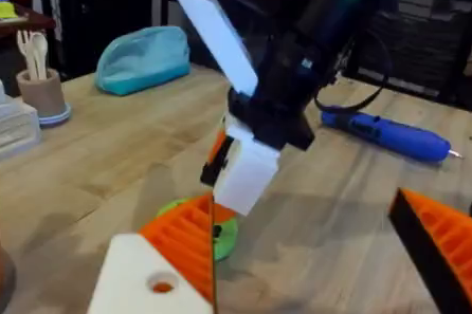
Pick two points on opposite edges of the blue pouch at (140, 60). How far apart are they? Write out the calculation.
True span ≈ 9.7 cm
Opposite edges: (132, 33), (149, 86)
Span in pixels = √((149 − 132)² + (86 − 33)²) = 56 px
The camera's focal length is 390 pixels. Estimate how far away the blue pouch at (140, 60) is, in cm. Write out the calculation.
Distance from the camera = focal length × true span / span in pixels = 390 × 9.7 / 56 = 67.6 cm
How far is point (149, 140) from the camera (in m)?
0.582
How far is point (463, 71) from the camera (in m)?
1.490
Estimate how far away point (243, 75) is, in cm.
29.0
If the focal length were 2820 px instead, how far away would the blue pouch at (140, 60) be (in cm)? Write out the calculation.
Distance from the camera = focal length × true span / span in pixels = 2820 × 9.7 / 56 = 488.5 cm
